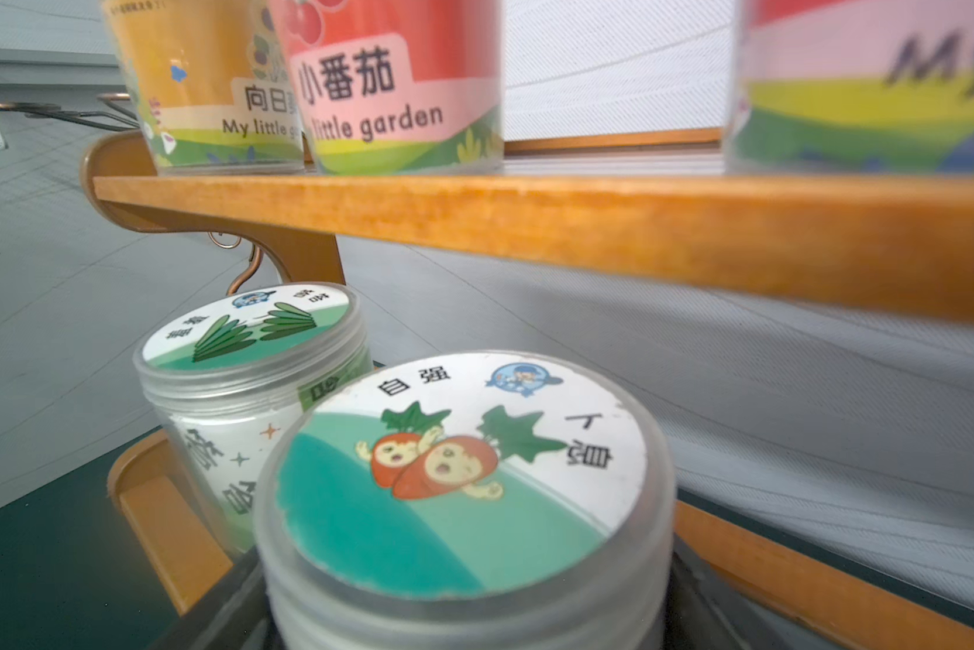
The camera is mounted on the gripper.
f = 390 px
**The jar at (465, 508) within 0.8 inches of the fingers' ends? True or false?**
False.

